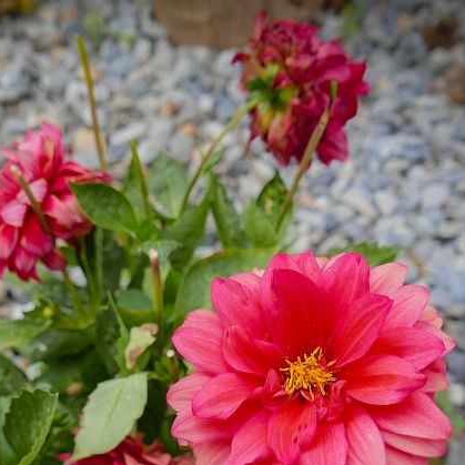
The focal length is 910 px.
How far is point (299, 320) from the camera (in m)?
0.302
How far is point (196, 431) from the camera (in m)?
0.296
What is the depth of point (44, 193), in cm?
36.3
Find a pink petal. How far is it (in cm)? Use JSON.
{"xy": [382, 380], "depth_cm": 28.7}
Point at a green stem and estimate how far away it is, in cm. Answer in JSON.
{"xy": [307, 157], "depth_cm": 36.2}
